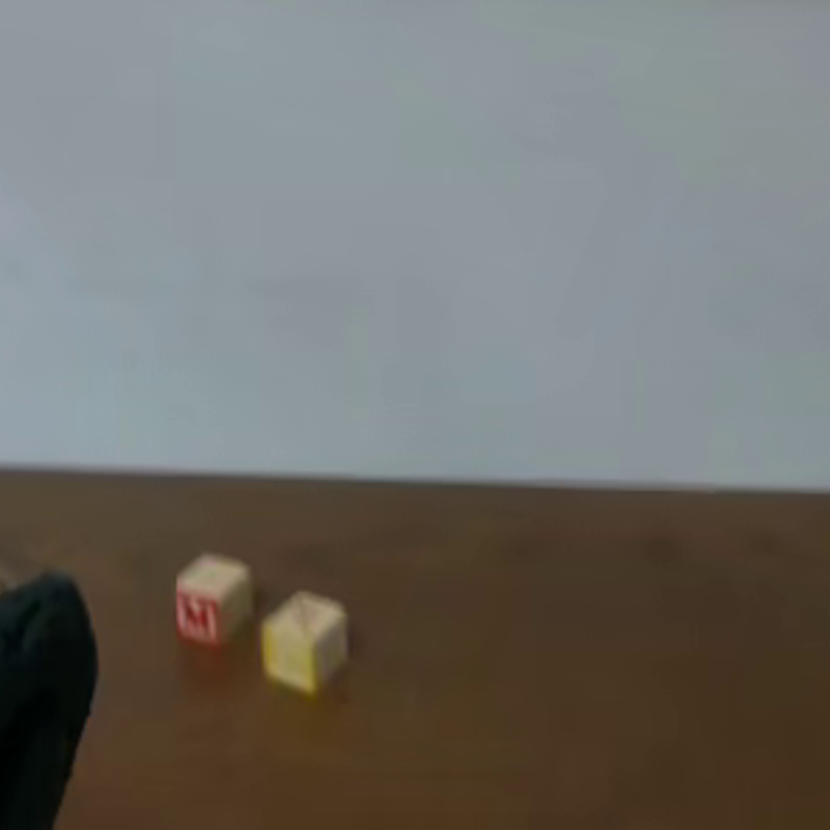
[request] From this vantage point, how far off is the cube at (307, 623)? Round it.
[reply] Approximately 45 cm.
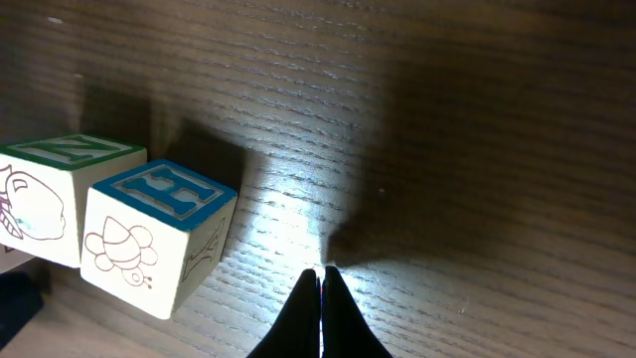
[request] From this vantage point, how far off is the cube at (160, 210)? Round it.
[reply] Approximately 8 cm.
